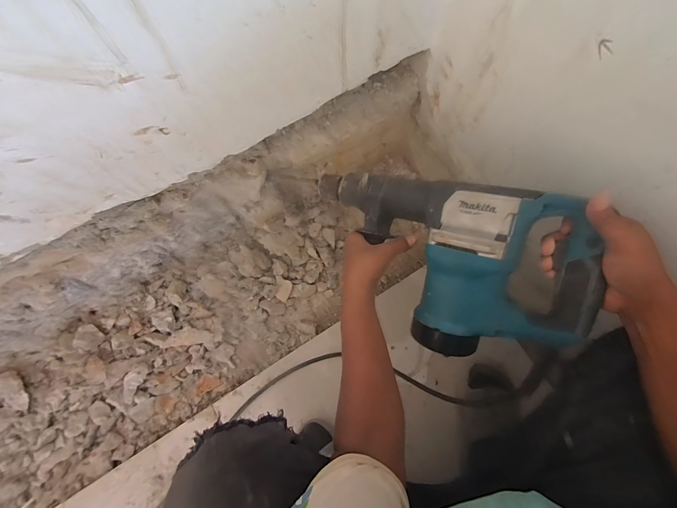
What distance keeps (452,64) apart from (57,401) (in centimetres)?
96.7

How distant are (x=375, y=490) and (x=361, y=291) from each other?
0.20m

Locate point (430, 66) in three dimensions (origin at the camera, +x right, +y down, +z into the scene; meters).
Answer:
(0.154, -0.314, 0.529)

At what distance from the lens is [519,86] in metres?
0.41

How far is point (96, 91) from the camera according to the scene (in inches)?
11.95

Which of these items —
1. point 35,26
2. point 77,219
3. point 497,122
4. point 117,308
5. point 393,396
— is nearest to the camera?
point 35,26

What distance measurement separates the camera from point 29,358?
0.66 m

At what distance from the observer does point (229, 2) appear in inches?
11.78

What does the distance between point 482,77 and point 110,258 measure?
2.221 feet

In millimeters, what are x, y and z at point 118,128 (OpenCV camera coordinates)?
(-245, -139, 351)

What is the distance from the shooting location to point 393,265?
0.74 meters

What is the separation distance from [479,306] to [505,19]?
1.149 ft

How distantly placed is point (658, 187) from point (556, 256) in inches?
4.58

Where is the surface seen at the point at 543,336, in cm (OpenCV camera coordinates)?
(24.0, 9.6, 36.9)

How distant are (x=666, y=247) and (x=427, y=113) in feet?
1.36

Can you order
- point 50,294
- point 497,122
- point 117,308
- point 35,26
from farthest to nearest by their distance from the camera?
point 117,308
point 50,294
point 497,122
point 35,26

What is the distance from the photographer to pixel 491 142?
503 mm

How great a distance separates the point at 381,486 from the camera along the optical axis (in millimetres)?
293

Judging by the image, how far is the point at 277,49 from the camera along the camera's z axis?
1.226 ft

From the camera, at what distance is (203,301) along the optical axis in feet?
2.28

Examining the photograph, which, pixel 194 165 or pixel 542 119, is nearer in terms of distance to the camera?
pixel 542 119

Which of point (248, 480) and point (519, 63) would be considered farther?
point (519, 63)

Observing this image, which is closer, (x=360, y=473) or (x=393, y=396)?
(x=360, y=473)
